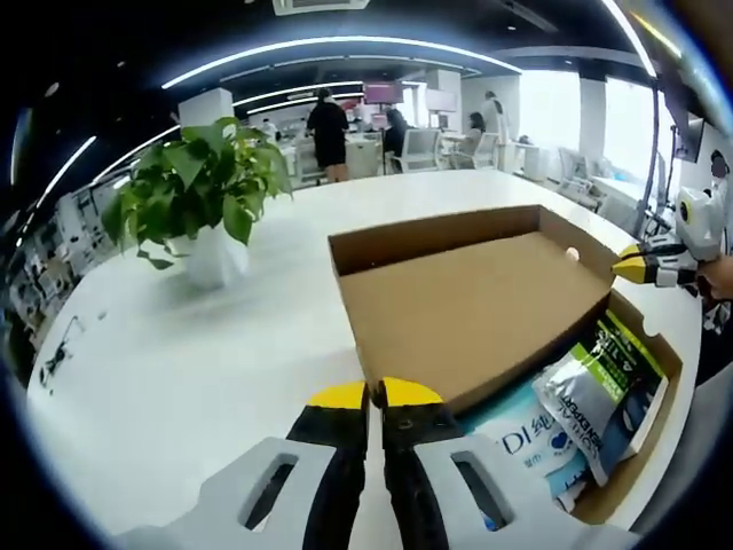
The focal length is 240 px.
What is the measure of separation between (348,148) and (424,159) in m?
0.901

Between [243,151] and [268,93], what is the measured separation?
6.376 m

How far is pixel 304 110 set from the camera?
16.622 feet

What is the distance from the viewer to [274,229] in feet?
1.927

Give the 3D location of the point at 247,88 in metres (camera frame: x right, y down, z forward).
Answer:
(-3.026, -4.375, 3.890)

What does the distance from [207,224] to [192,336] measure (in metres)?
0.179

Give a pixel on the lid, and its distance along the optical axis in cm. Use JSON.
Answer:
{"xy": [470, 304], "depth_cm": 19.3}

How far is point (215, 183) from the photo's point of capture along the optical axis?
284 millimetres

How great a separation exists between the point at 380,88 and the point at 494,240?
3278 millimetres

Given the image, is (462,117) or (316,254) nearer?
(316,254)

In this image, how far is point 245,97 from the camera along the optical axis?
419.0cm

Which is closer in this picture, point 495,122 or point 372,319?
point 372,319

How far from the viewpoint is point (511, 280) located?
210mm

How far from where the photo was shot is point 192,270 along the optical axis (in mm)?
358

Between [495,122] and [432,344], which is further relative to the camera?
[495,122]

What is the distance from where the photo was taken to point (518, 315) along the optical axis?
6.91 inches

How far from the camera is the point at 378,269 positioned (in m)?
0.238

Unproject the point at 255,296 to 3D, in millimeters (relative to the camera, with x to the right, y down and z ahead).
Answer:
(-199, 38, 367)
